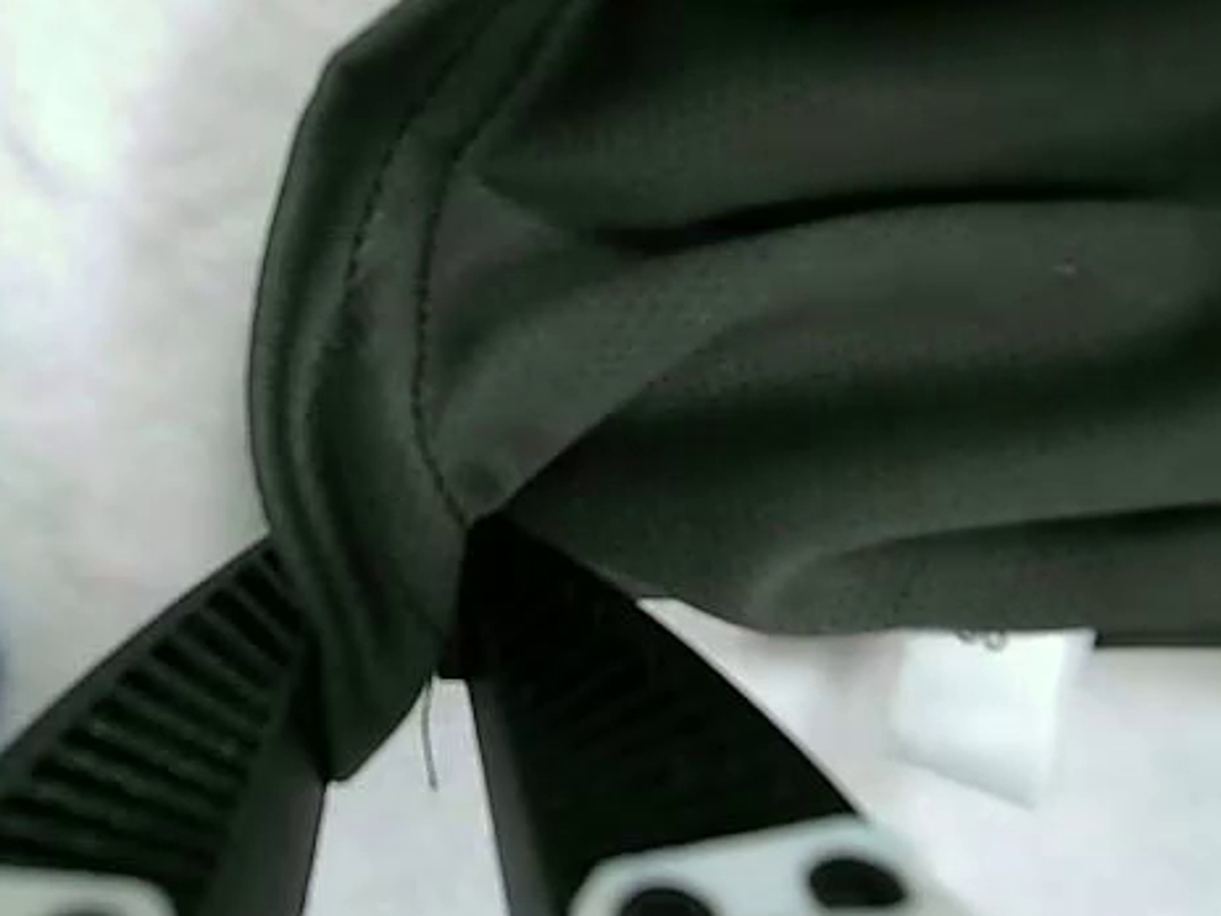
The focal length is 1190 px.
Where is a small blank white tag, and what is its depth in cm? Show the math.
Location: (980, 696)
Edges: (901, 668), (1062, 719)
Size in pixels = √((1062 - 901)² + (719 - 668)²) = 169 px
Physical size ≈ 1.7 cm
Depth = focal length × physical size / size in pixels = 1190 × 1.7 / 169 = 12.0 cm
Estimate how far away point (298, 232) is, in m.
0.109
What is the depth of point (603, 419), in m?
0.114
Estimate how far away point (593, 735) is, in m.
0.089
